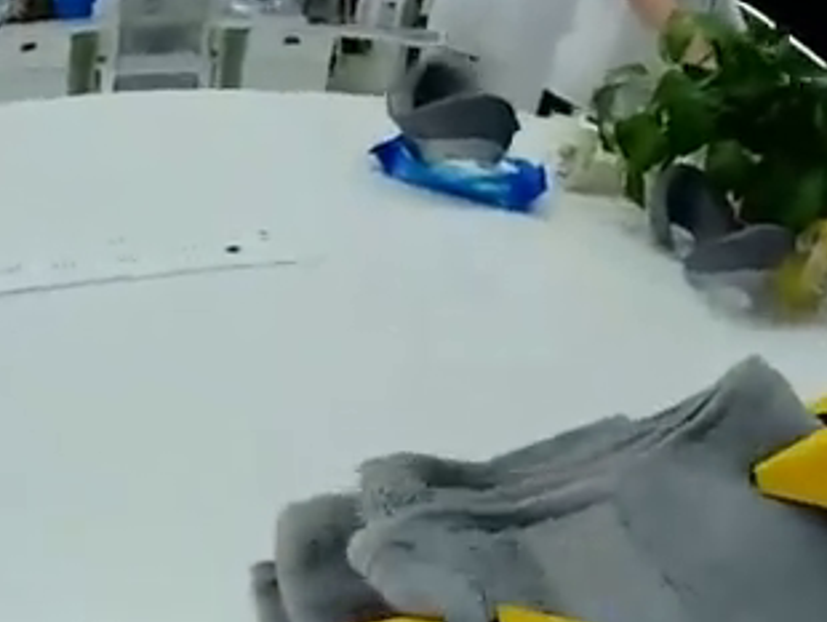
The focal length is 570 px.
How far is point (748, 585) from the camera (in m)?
0.14
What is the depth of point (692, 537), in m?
0.15
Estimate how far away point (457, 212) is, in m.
0.50
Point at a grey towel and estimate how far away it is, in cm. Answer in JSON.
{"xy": [764, 612], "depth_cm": 13.1}
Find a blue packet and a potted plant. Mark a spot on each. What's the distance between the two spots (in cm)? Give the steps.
Blue packet: at (508, 182), depth ~ 53.7 cm
Potted plant: at (798, 142), depth ~ 48.1 cm
Offset across the image ~ 29.5 cm
Depth offset = 53.7 - 48.1 = 5.6 cm
Straight-line distance = sqrt(offset across the image**2 + depth offset**2) = sqrt(29.5**2 + 5.6**2) = 30.0 cm
